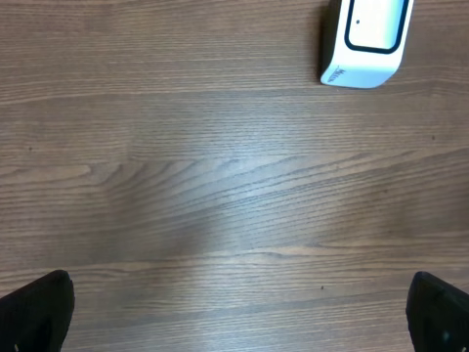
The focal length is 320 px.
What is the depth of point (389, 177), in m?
0.447
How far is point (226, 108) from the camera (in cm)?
42.4
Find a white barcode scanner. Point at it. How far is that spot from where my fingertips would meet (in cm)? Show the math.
Where the fingertips would meet: at (233, 289), depth ≈ 9.5 cm
White barcode scanner: at (365, 25), depth ≈ 37.6 cm
Forward = object depth − fingertip depth = 37.6 − 9.5 = 28.1 cm
Right of the fingertips ≈ 15.6 cm
Down from the fingertips ≈ -21.4 cm
Total distance = √(forward² + right² + down²) = √(28.1² + 15.6² + (-21.4)²) = 38.6 cm
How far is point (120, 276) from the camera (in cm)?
39.4
